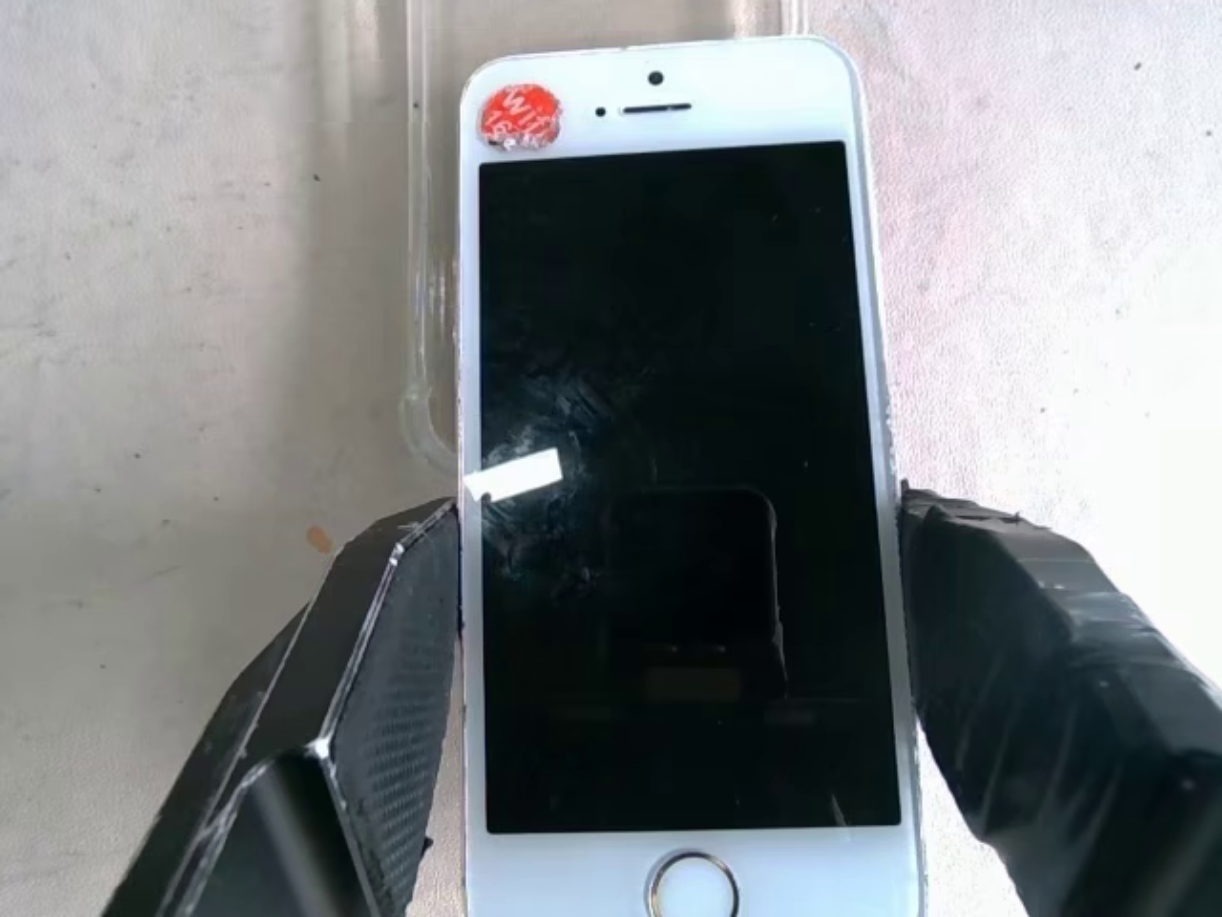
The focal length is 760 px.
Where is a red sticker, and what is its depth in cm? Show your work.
Pixel: (520, 119)
Edges: (482, 117), (558, 117)
Size in pixels = 558 − 482 = 76 px
True size ≈ 1.1 cm
Distance = focal length × true size / size in pixels = 760 × 1.1 / 76 = 11.0 cm
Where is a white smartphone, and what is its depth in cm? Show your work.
Pixel: (690, 711)
Edges: (462, 483), (892, 476)
Size in pixels = √((892 − 462)² + (483 − 476)²) = 430 px
True size ≈ 5.4 cm
Distance = focal length × true size / size in pixels = 760 × 5.4 / 430 = 9.5 cm
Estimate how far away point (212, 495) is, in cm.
11.2
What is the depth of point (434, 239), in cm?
11.6
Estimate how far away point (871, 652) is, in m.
0.09
